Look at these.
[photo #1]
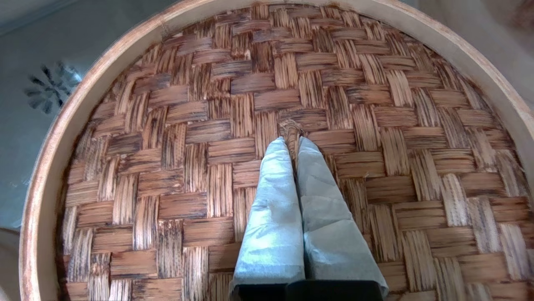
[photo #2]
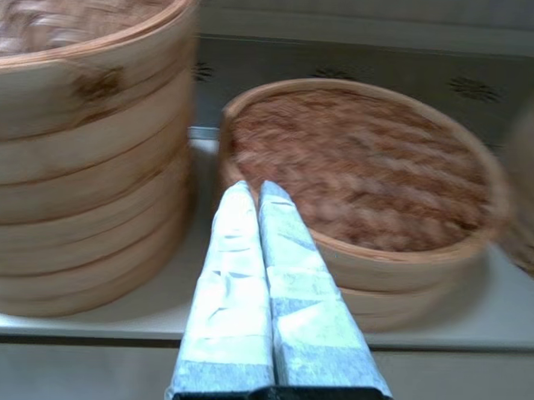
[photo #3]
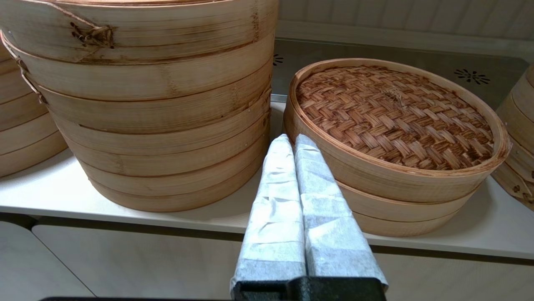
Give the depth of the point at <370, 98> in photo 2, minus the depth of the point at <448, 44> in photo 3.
-26.1 centimetres
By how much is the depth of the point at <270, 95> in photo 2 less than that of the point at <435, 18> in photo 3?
23.6 centimetres
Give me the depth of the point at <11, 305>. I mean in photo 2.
approx. 31.2 centimetres
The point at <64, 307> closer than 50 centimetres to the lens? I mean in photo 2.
yes
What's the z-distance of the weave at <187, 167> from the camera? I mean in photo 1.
approx. 15.6 centimetres
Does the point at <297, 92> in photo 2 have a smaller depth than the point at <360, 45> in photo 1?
no
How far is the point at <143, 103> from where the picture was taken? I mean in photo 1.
approx. 17.4 centimetres
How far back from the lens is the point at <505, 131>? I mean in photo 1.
approx. 15.5 centimetres
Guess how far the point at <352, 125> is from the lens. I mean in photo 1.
approx. 15.9 centimetres
